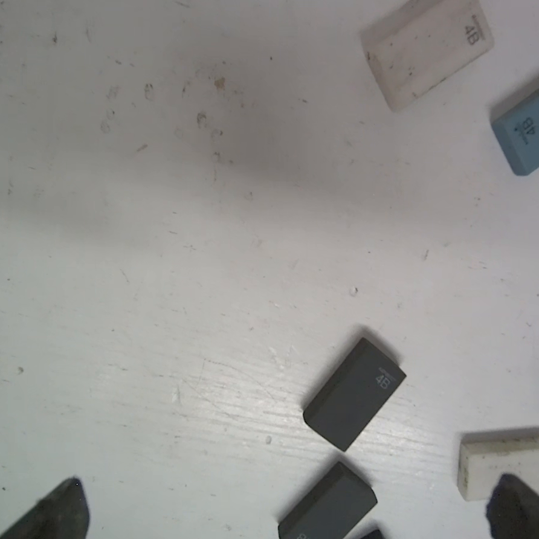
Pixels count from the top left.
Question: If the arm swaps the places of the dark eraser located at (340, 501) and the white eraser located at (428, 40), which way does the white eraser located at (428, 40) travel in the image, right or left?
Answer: Left.

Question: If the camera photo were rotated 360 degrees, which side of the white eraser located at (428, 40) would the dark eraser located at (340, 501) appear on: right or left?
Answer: Left.

